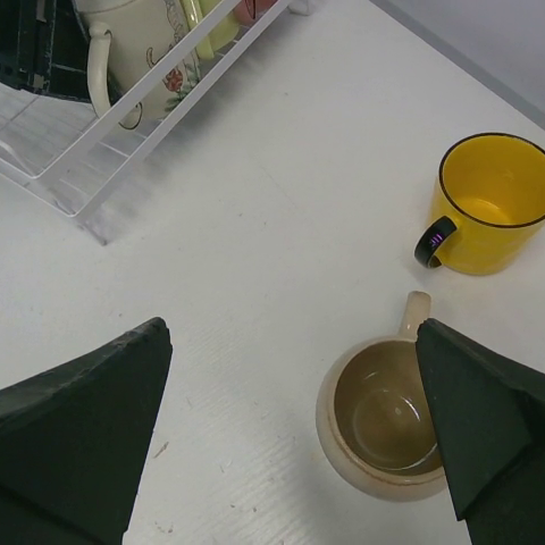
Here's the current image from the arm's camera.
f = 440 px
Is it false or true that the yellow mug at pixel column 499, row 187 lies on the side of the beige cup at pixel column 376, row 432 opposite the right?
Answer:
False.
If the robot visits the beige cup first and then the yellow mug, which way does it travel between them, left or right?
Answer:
Right.
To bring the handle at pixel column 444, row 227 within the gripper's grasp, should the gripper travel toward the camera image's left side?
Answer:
No.
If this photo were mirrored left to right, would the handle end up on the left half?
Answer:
Yes.
